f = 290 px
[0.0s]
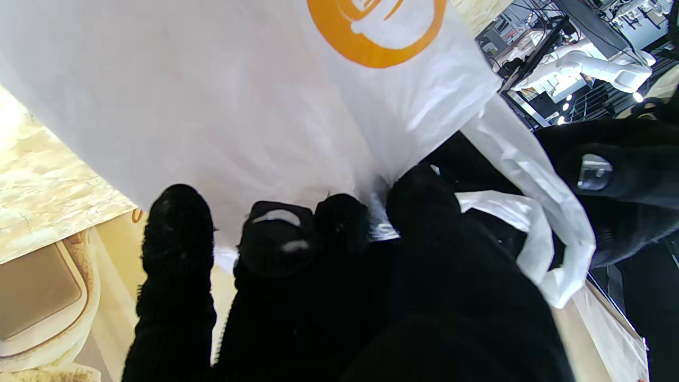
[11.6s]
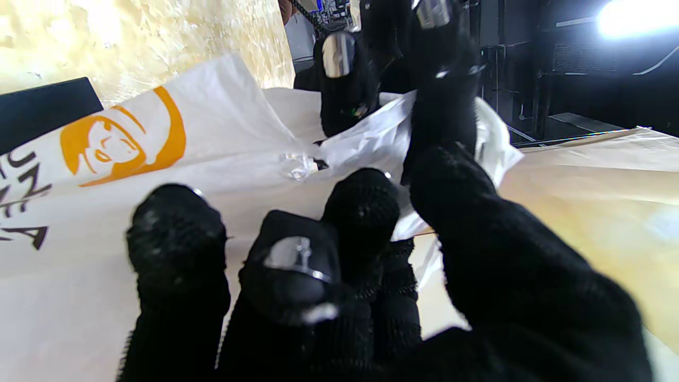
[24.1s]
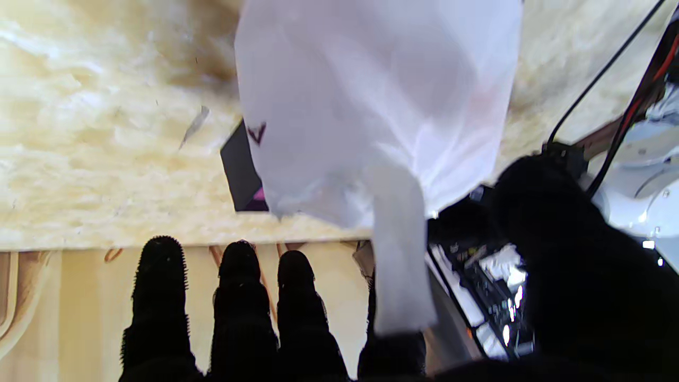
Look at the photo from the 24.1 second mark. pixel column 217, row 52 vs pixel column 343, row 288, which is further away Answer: Pixel column 343, row 288.
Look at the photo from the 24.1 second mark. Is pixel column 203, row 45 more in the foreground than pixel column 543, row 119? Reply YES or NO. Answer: YES.
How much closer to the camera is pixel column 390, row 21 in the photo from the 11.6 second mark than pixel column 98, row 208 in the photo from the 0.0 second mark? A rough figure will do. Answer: 0.16 metres.
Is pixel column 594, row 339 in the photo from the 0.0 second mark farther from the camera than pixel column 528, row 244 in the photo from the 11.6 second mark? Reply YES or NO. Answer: YES.
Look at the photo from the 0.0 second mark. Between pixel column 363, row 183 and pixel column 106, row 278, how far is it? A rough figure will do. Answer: 0.43 metres.
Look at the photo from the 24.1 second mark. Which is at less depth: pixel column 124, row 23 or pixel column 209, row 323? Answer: Pixel column 124, row 23.
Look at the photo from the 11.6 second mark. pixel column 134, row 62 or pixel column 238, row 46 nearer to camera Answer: Pixel column 134, row 62.
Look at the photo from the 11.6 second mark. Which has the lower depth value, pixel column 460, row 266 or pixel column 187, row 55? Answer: Pixel column 460, row 266.
